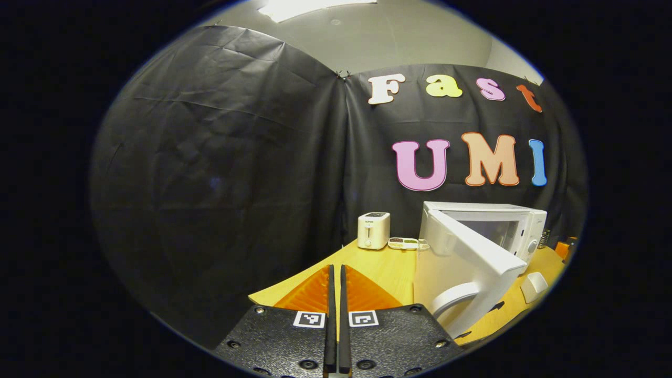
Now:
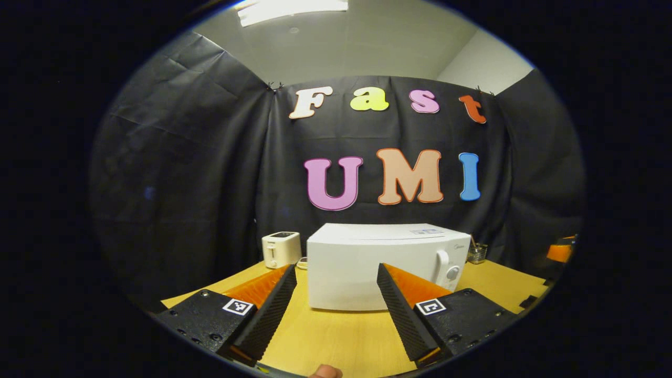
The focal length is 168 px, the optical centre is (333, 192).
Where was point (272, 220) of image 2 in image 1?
[361, 201]
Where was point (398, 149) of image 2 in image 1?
[479, 134]
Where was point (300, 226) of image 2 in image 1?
[388, 206]
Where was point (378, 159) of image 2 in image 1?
[463, 142]
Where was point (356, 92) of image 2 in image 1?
[428, 79]
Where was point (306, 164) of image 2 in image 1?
[394, 146]
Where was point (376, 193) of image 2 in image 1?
[462, 175]
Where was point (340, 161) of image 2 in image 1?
[428, 144]
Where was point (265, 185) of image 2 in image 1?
[354, 168]
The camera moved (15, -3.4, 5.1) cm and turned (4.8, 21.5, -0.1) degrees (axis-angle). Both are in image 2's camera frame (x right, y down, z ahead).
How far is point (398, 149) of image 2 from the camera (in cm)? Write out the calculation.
Same point in image 1: (479, 134)
Lens distortion: too large to triangulate
Depth by eye ≈ 78.7 cm
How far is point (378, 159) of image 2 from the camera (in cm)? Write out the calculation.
Same point in image 1: (463, 142)
Lens distortion: too large to triangulate
Depth by eye ≈ 80.6 cm
